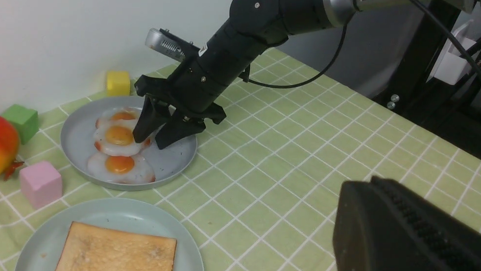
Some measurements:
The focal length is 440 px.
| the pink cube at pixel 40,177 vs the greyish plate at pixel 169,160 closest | the pink cube |
